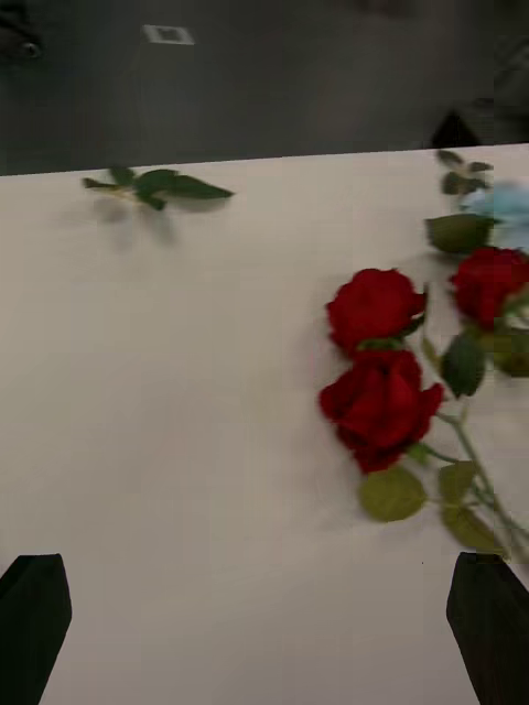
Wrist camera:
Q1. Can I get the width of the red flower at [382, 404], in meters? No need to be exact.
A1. ~0.08 meters

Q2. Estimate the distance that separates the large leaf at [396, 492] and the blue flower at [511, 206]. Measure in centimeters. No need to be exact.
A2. ~33 centimeters

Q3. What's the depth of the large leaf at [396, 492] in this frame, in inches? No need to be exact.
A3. ~13 inches

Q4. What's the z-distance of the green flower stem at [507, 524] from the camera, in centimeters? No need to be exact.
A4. ~35 centimeters

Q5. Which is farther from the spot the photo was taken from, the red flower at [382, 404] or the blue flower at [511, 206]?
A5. the blue flower

